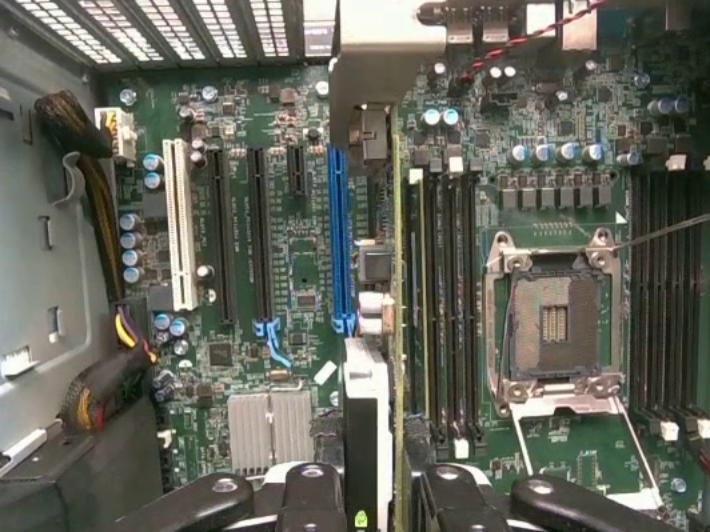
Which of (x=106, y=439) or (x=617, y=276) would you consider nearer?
(x=106, y=439)

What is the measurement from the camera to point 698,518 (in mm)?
308

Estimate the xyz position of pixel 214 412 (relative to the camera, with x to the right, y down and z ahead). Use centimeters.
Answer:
(-7.7, 8.0, 28.3)

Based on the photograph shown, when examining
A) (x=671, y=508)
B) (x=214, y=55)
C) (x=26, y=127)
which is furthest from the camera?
(x=671, y=508)

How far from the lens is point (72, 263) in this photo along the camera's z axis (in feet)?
0.774

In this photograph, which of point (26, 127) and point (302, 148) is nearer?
point (26, 127)

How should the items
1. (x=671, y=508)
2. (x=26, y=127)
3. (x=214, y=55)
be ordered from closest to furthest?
(x=26, y=127)
(x=214, y=55)
(x=671, y=508)

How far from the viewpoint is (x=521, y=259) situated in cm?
28.3

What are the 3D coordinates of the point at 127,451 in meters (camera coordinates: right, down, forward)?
(-0.099, 0.080, 0.222)

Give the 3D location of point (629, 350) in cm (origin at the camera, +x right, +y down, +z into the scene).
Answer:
(15.4, 4.7, 29.7)

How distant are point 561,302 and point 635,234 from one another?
55 millimetres

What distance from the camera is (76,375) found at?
0.761 ft

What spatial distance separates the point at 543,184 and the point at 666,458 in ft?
0.573

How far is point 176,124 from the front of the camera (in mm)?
271

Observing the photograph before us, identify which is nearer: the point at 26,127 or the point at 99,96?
the point at 26,127

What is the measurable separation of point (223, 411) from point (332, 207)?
12.6 cm

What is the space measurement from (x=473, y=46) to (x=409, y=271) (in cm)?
12.1

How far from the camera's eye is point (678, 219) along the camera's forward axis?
29.2cm

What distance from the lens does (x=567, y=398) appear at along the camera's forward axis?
0.287 m

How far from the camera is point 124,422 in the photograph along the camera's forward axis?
224 mm

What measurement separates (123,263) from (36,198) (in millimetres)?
66

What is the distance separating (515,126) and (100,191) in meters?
0.215

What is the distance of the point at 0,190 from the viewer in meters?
0.184
